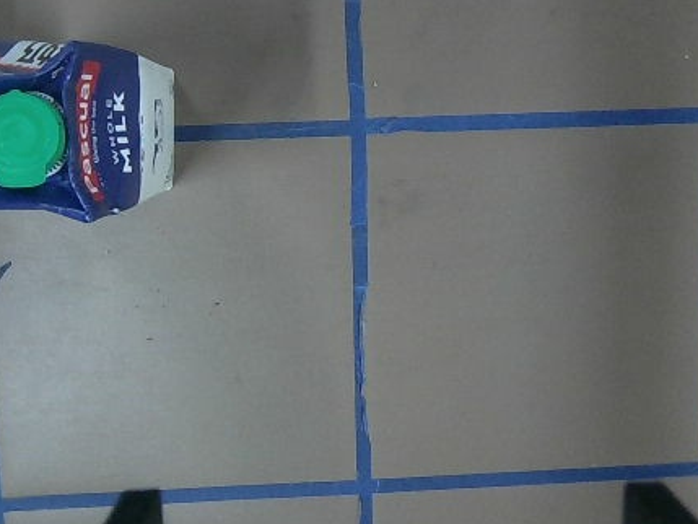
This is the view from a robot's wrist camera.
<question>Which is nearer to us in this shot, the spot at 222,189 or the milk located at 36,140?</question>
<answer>milk located at 36,140</answer>
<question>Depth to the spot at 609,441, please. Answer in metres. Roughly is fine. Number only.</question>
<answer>0.52</answer>
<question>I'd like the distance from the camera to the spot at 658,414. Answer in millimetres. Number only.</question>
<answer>521</answer>
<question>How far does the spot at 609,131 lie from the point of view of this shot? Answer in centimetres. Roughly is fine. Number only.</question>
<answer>48</answer>
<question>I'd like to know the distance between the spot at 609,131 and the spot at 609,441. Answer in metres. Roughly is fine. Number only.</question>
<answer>0.21</answer>
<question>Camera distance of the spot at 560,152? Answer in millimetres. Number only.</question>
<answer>484</answer>
